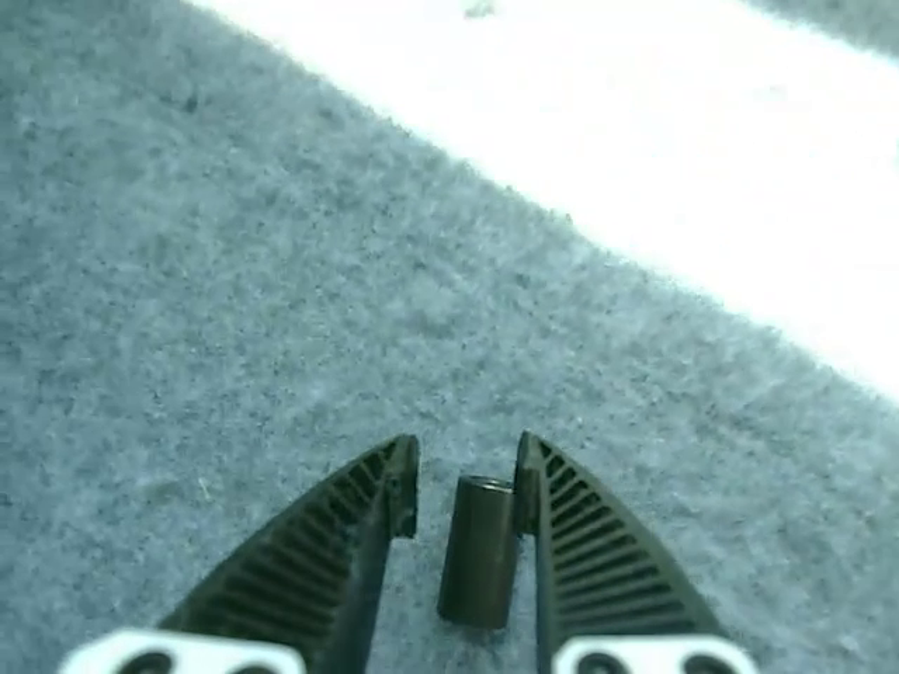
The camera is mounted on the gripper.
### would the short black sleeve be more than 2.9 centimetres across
no

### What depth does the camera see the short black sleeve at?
about 15.2 centimetres

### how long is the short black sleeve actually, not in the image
about 3.5 centimetres

